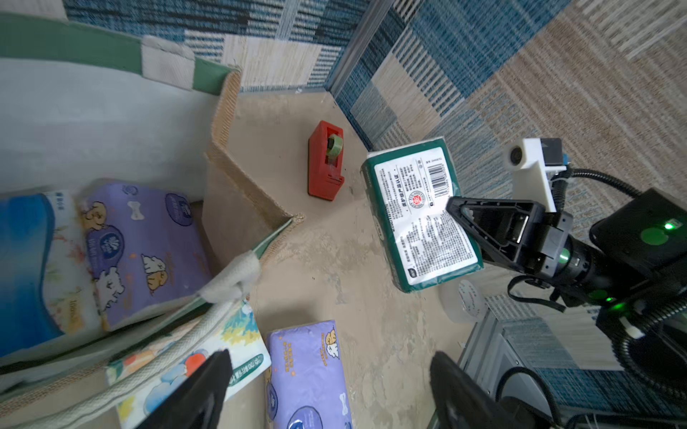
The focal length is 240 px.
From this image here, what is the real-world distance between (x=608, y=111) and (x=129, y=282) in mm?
683

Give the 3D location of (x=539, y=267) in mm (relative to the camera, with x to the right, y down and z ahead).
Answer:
(204, 55, 236)

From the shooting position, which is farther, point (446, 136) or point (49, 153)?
point (446, 136)

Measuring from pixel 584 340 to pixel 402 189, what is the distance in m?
0.603

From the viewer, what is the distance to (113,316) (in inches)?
8.59

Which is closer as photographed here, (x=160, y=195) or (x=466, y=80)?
(x=160, y=195)

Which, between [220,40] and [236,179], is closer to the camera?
[236,179]

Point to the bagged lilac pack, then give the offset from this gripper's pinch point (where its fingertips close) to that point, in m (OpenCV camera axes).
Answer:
(140, 241), offset (-0.195, -0.019, 0.149)

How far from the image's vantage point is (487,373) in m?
0.527

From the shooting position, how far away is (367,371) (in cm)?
40.3

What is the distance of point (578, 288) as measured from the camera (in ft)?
0.851

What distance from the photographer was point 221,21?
0.441 m

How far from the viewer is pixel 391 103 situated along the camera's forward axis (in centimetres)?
63.1

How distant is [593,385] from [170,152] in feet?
3.018

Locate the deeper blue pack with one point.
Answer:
(22, 260)

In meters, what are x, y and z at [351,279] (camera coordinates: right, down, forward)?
(0.036, 0.127, 0.459)

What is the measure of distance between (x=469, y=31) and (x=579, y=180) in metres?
0.337

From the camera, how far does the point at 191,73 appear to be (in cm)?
21.6

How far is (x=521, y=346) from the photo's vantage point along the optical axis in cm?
61.3
